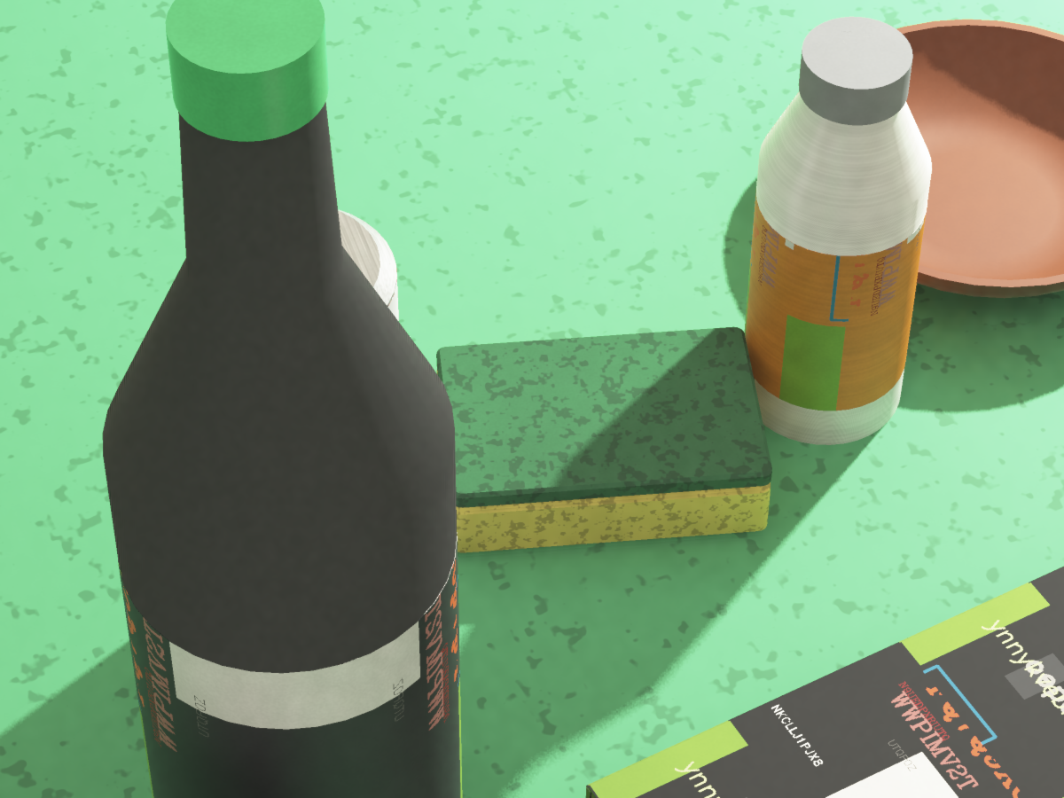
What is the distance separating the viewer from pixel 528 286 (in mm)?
954

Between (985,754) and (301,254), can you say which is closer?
(301,254)

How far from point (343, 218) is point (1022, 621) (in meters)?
0.217

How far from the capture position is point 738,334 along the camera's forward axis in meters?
0.903

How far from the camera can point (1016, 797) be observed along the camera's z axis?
2.605 ft

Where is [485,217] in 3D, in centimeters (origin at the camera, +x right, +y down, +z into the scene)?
(-1.5, -5.8, 97.5)

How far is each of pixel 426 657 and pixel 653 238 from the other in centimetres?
31.0

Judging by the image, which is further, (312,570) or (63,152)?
(63,152)

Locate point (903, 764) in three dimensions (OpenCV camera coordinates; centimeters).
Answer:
(9.7, 9.6, 80.1)

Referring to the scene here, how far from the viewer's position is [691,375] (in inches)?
35.11

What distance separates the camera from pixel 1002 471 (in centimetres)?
90.3

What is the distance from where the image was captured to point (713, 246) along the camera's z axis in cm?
96.6

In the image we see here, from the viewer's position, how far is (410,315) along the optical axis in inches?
37.21

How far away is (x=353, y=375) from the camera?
24.66 inches

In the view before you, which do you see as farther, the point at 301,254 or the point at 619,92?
the point at 619,92

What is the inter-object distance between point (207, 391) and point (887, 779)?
25.7 centimetres

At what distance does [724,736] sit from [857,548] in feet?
0.323
